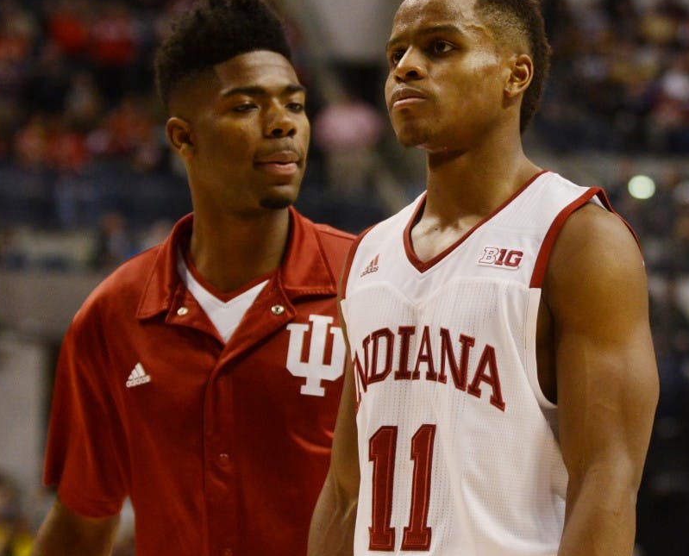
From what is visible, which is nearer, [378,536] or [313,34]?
[378,536]

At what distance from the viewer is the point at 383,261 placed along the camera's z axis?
6766 mm

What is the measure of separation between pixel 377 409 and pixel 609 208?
2.28ft

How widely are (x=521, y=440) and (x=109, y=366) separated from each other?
279 centimetres

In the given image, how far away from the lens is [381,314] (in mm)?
6546

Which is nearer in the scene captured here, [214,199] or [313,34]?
[214,199]

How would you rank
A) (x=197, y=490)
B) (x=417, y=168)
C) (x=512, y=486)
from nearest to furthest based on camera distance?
1. (x=512, y=486)
2. (x=197, y=490)
3. (x=417, y=168)

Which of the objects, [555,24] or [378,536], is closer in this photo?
[378,536]

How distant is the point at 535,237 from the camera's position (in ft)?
20.0

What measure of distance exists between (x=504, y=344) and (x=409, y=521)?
49cm

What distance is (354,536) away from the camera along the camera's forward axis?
6786 mm

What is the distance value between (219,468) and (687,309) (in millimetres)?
24156

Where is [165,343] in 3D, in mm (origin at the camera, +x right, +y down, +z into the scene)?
(-481, 177, 8448)

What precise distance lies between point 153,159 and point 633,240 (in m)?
28.4

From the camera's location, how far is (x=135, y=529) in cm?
859

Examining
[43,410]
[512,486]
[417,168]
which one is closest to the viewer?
[512,486]

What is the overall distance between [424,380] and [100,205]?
84.7 ft

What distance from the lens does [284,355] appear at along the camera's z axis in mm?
8235

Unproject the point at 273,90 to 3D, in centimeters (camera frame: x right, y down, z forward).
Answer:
(-19, -50, 833)

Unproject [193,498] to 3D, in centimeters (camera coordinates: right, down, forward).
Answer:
(-40, 58, 827)

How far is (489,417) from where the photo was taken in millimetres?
6078

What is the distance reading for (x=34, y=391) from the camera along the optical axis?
95.4 ft

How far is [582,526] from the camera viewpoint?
5.73m
